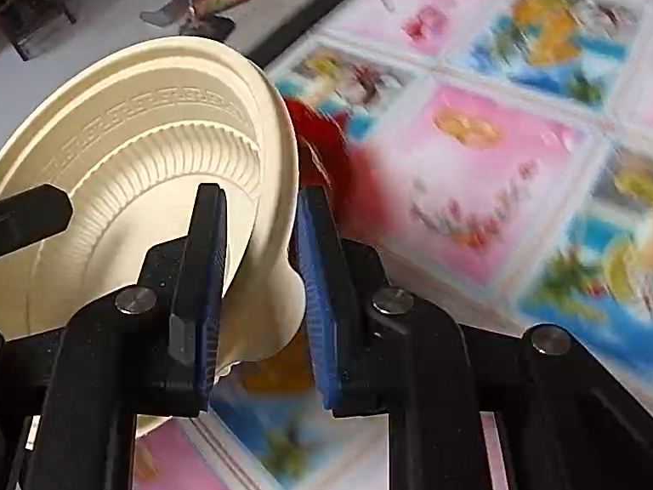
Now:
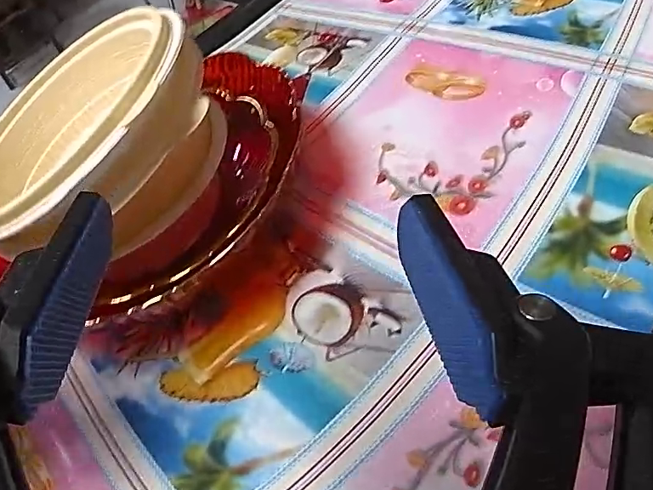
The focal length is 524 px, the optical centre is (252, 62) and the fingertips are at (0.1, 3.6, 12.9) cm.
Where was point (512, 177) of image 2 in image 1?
[517, 221]
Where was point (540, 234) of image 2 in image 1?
[536, 270]
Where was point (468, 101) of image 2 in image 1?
[485, 149]
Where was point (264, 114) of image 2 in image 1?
[316, 155]
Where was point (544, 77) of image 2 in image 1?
[550, 131]
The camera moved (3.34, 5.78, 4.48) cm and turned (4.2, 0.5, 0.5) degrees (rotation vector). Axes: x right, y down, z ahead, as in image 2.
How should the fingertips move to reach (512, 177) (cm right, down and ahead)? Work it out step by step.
Match in image 1: (517, 221)
Lens distortion: too large to triangulate
Depth by eye ≈ 21.7 cm
Right of the camera ≈ 12.0 cm
Down from the camera ≈ 5.3 cm
Offset = (right, down, depth) - fingertips = (12.0, 5.3, 21.7) - (0.1, 3.6, 12.9) = (11.9, 1.7, 8.8) cm
Is that point where the fingertips would close? no
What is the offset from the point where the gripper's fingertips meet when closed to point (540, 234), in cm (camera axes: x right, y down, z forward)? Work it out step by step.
Match in image 1: (536, 270)
Lens distortion: too large to triangulate
Depth by eye ≈ 18.6 cm
Right of the camera ≈ 12.0 cm
Down from the camera ≈ 7.2 cm
Offset = (right, down, depth) - fingertips = (12.0, 7.2, 18.6) - (0.1, 3.6, 12.9) = (11.9, 3.6, 5.7) cm
Is that point where the fingertips would close? no
